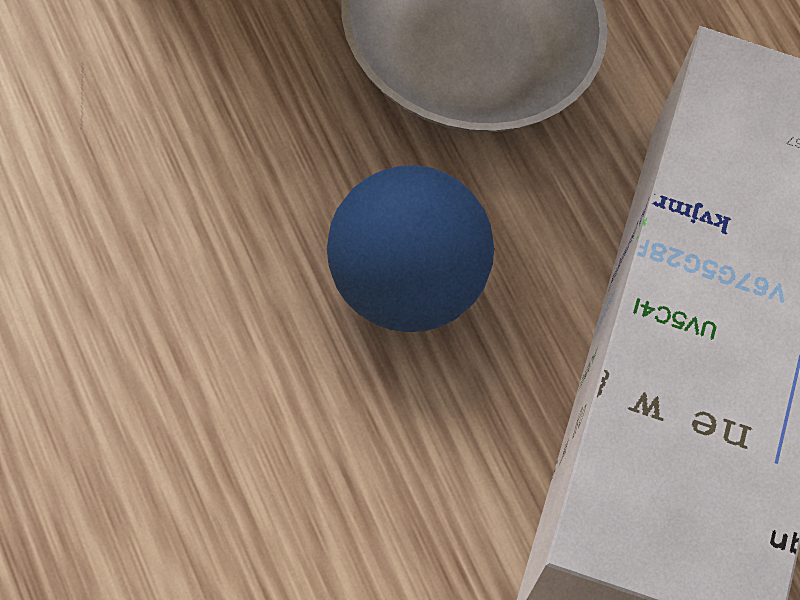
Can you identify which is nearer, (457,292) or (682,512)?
(682,512)

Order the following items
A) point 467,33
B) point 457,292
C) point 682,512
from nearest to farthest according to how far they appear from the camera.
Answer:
point 682,512
point 457,292
point 467,33

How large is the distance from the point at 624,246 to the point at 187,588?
192mm

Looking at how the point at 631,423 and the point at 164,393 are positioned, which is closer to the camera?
the point at 631,423

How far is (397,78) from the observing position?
0.727 meters

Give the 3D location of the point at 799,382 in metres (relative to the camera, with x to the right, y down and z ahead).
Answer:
(0.126, 0.026, 0.618)

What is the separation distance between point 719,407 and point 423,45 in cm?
20.3

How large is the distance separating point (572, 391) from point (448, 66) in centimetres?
13.6

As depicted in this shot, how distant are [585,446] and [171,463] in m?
0.143

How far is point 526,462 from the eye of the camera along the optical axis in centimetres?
66.9

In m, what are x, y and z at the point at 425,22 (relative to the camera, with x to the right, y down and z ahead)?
(0.010, -0.105, 0.743)

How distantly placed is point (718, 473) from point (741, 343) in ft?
0.152

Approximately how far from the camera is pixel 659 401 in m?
0.609

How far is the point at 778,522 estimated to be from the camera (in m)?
0.595

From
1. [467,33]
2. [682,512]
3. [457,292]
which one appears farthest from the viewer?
[467,33]

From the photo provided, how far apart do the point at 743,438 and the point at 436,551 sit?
0.111 m

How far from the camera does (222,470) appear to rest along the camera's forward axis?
653mm

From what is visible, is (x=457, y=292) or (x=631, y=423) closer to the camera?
(x=631, y=423)

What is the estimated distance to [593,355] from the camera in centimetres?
66.4

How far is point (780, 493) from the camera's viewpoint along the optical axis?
0.600 meters

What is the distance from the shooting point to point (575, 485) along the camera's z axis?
59.2 cm

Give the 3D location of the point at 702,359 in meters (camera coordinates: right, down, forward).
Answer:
(0.095, 0.019, 0.618)

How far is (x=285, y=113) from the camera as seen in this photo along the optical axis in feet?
2.367
